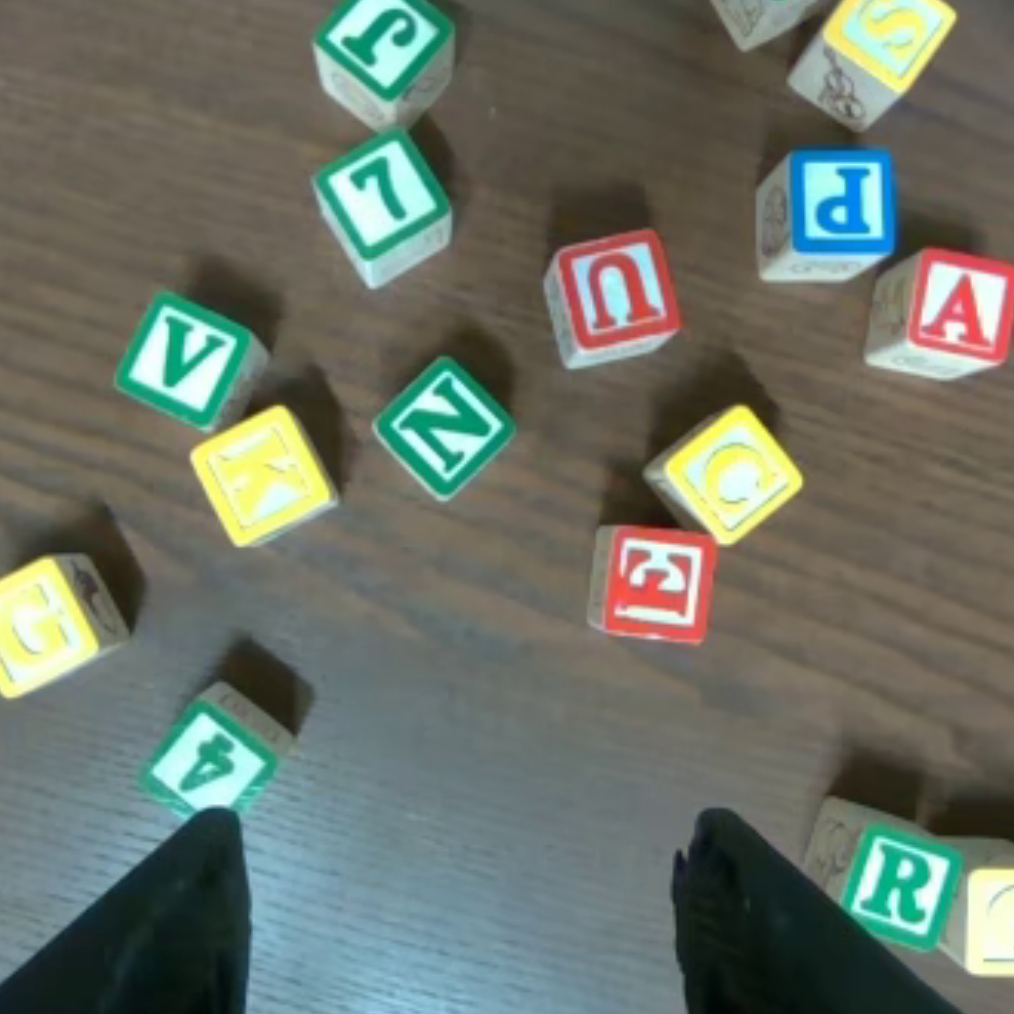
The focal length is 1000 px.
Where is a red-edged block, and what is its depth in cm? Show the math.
Location: (609, 281)
Opposite edges: (550, 314), (672, 283)
Span in the image = sqrt((672 - 550)^2 + (314 - 283)^2) = 126 px
Physical span: about 3.5 cm
Distance = focal length * physical span / span in the image = 1000 * 3.5 / 126 = 27.8 cm
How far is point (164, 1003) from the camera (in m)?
0.07
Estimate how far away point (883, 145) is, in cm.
31.4
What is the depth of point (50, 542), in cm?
30.3
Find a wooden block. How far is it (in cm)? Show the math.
Location: (41, 619)
Opposite edges: (18, 573), (68, 672)
Span in the image = sqrt((68 - 18)^2 + (672 - 573)^2) = 111 px
Physical span: about 3.0 cm
Distance = focal length * physical span / span in the image = 1000 * 3.0 / 111 = 27.0 cm
